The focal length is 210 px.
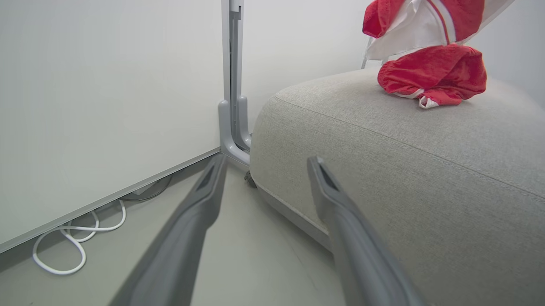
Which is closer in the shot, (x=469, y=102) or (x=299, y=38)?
(x=469, y=102)

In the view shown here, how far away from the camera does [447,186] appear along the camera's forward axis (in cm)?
25.4

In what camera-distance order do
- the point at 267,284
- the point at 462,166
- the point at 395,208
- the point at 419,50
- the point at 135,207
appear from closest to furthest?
the point at 462,166 → the point at 395,208 → the point at 419,50 → the point at 267,284 → the point at 135,207

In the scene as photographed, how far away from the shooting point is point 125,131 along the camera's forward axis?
0.47m

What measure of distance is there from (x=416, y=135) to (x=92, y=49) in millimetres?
561

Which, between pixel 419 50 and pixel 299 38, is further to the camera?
pixel 299 38

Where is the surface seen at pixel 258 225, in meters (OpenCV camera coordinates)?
(-0.036, 0.191, 0.556)

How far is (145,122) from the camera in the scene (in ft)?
1.63

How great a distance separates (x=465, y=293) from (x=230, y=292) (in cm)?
38.0

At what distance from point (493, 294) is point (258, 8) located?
76.9 cm

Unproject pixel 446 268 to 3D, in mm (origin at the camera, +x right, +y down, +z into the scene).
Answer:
(229, 153, 270)

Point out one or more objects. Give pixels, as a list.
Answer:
- white cable [61, 240]

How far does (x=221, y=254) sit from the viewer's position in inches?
18.99

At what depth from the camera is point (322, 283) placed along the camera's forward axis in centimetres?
44.5

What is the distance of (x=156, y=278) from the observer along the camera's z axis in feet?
0.18

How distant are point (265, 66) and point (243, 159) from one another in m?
0.33

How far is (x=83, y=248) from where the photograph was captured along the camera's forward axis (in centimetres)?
46.1

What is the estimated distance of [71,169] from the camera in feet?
1.37
